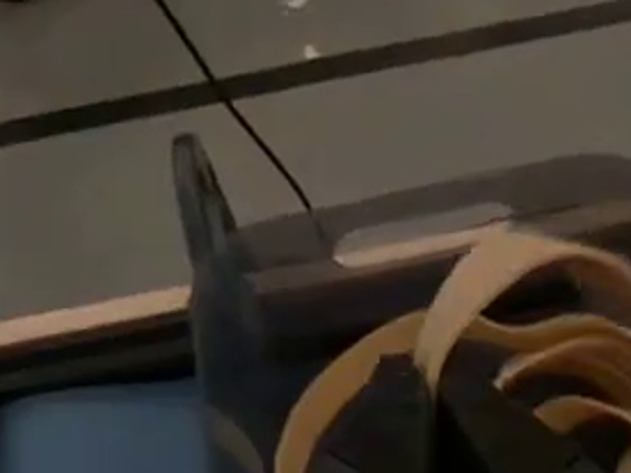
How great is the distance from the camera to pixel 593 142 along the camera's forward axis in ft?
4.572

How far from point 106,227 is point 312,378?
4.096 feet

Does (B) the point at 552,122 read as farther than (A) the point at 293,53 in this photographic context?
No

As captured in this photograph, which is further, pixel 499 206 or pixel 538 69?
pixel 538 69

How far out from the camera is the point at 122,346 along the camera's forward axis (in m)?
0.278

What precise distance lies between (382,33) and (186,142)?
1.428 metres

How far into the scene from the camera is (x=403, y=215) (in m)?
0.233

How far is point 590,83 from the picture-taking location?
58.31 inches

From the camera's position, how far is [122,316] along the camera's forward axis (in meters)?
0.284

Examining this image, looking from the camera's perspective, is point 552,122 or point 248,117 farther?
point 248,117

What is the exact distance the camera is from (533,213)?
216mm

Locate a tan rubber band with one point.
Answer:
[568,318]

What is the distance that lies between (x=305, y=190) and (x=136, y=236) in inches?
12.99

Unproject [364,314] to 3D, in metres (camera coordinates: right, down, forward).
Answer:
(0.017, 0.027, 0.254)

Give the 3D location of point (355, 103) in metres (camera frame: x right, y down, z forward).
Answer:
(0.086, -0.272, 1.540)

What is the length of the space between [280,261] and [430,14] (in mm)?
1523

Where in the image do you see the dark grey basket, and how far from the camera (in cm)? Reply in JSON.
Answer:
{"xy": [428, 227], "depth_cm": 23.3}

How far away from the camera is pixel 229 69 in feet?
5.411

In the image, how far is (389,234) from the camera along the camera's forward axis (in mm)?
235
